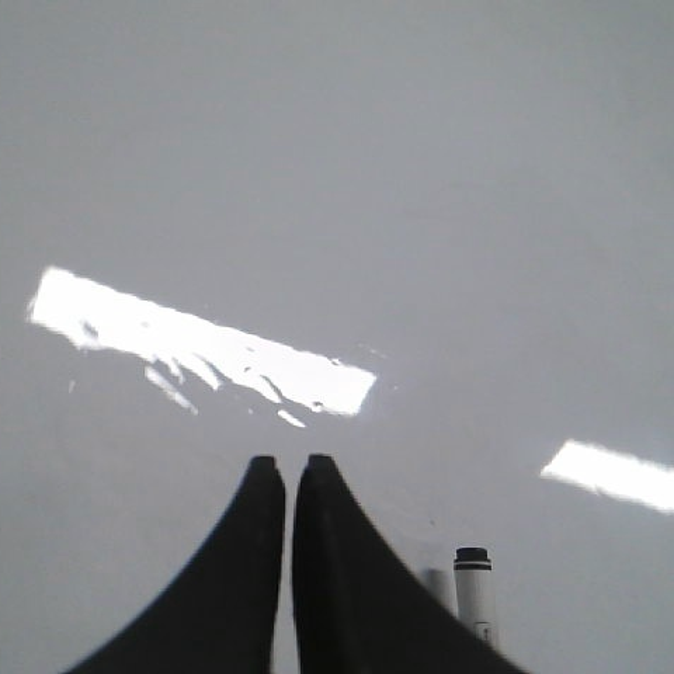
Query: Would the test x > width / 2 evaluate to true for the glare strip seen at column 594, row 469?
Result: yes
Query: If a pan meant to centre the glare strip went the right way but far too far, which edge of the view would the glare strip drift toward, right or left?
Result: left
